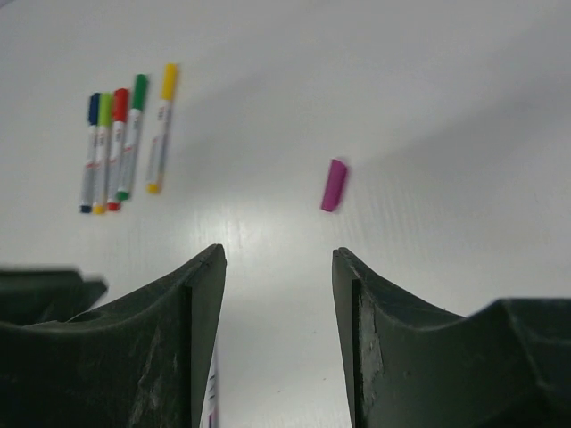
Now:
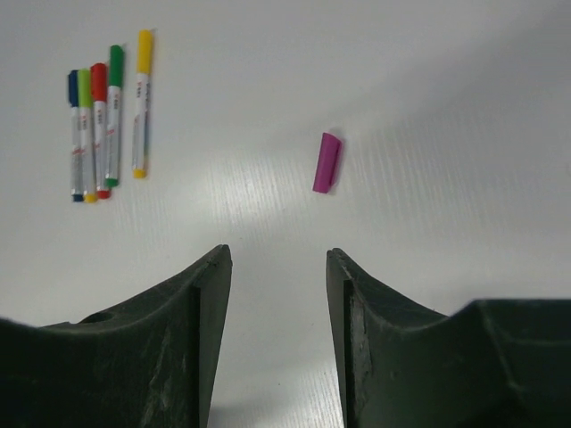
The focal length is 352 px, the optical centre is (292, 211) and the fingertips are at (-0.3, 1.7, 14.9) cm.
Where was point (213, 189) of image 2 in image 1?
[225, 206]
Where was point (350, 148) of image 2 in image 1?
[355, 174]
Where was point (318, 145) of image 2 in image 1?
[326, 169]
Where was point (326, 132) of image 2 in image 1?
[334, 158]
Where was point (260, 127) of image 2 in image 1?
[273, 153]
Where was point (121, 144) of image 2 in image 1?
[137, 161]
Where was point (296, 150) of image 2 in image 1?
[306, 174]
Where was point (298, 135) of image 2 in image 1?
[309, 163]
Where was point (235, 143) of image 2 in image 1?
[250, 166]
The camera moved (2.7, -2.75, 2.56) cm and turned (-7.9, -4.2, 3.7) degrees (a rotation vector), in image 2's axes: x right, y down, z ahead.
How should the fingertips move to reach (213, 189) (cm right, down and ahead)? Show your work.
Match in image 1: (225, 206)
Lens distortion: small
Without the rotation = (225, 206) rotated by (7.9, 4.2, -3.7) degrees = (249, 161)
Parallax in x = 249 − 213 = 36 px
Pixels from centre = 249 − 292 = -43 px
Depth = (focal length × move right − pixels from centre × move ahead) / parallax = (352 × 2.7 − (-43) × 2.56) / 36 = (950.4 − (-110.08)) / 36 = 1060.48 / 36 = 29.5 cm
Right of the camera = (x − centre x) × depth / focal length = (213 − 292) × 29.5 / 352 = -6.6 cm
Down from the camera = (y − centre y) × depth / focal length = (189 − 211) × 29.5 / 352 = -1.8 cm
From the fingertips = (right, down, depth) − fingertips = (-6.6, -1.8, 29.5) − (-0.3, 1.7, 14.9) = (-6.3, -3.5, 14.6) cm
Between the fingers? no
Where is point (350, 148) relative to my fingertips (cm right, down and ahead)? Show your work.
Match in image 1: (355, 174)
Lens distortion: small
Without the rotation = (355, 174) rotated by (7.9, 4.2, -3.7) degrees = (380, 118)
Parallax in x = 380 − 350 = 30 px
Pixels from centre = 380 − 292 = 88 px
Depth = (focal length × move right − pixels from centre × move ahead) / parallax = (352 × 2.7 − 88 × 2.56) / 30 = (950.4 − 225.28) / 30 = 725.12 / 30 = 24.2 cm
Right of the camera = (x − centre x) × depth / focal length = (350 − 292) × 24.2 / 352 = 4.0 cm
Down from the camera = (y − centre y) × depth / focal length = (148 − 211) × 24.2 / 352 = -4.3 cm
From the fingertips = (right, down, depth) − fingertips = (4.0, -4.3, 24.2) − (-0.3, 1.7, 14.9) = (4.3, -6.0, 9.3) cm
Between the fingers? no
